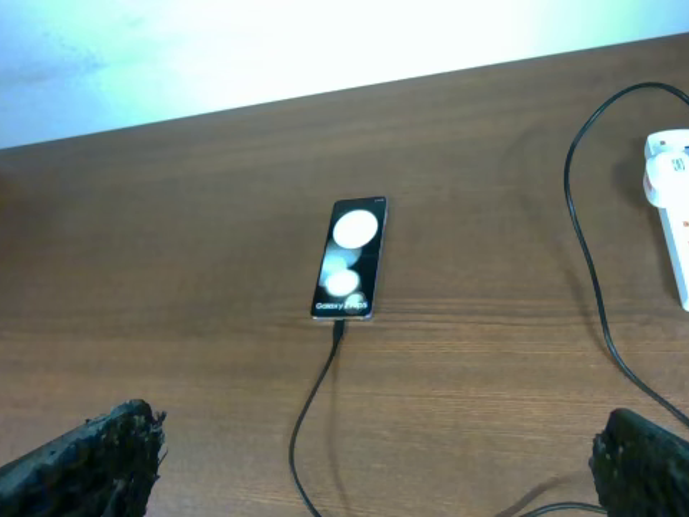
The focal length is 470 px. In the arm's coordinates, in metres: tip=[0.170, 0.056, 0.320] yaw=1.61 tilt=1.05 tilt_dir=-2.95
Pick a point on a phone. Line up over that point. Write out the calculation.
Phone: pixel (346, 282)
Where the gripper would land: below the picture
Offset right in the picture ≈ -0.134 m
Offset up in the picture ≈ 0.250 m
Picture right, in the arm's axes = (cos(yaw), sin(yaw)) = (cos(1.61), sin(1.61)) = (-0.039, 0.999)
Picture up, in the arm's axes = (-sin(yaw), cos(yaw)) = (-0.999, -0.039)
Move = offset right × picture right + offset up × picture up = -0.134 × (-0.039, 0.999) + 0.250 × (-0.999, -0.039) = (-0.245, -0.144) m
New position = tip + move = (0.170, 0.056) + (-0.245, -0.144) = (-0.075, -0.088) m
Length of the move = √((-0.245)² + (-0.144)²) = 0.284 m
Lined up already (within 0.02 m)? 0.284 ≥ 0.02, so no
